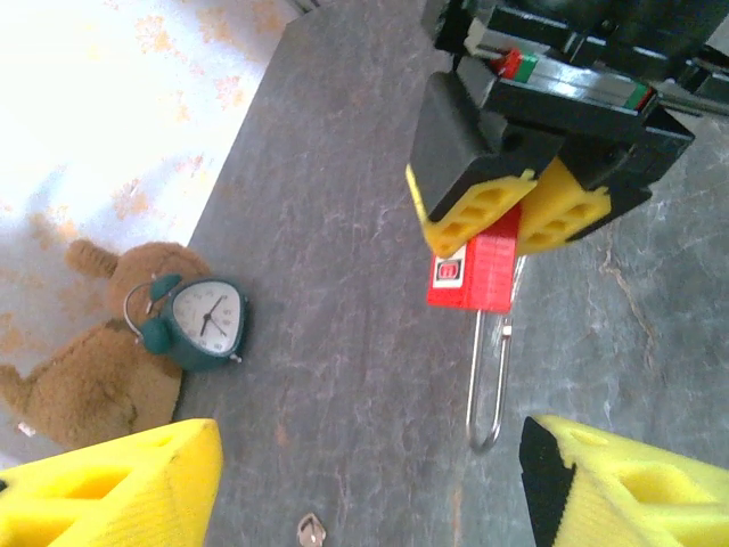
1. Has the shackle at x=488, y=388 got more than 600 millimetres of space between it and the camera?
no
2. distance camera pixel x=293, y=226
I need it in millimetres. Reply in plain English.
I'd estimate 486 millimetres.
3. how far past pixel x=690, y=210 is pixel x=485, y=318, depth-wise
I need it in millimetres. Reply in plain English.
by 56 millimetres
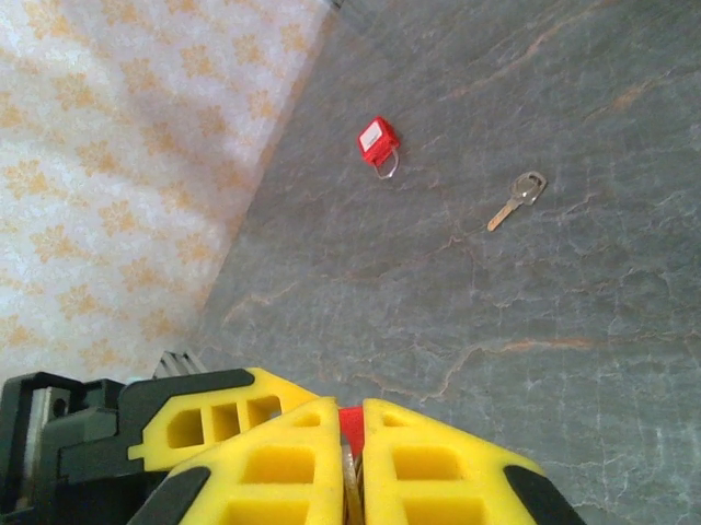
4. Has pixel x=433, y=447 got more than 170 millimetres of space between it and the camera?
no
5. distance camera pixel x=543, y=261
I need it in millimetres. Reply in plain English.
I'd estimate 281 millimetres.
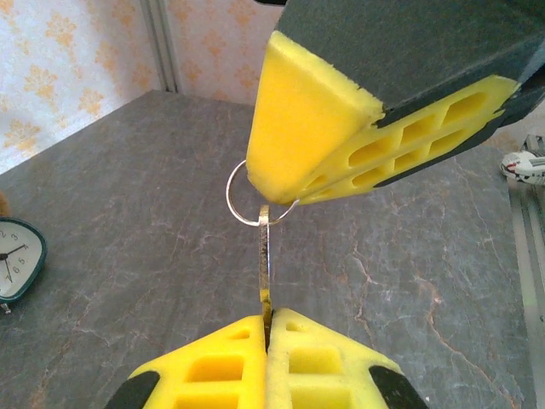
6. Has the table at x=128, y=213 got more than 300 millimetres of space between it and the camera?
yes
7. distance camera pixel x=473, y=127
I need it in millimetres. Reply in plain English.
I'd estimate 90 millimetres.
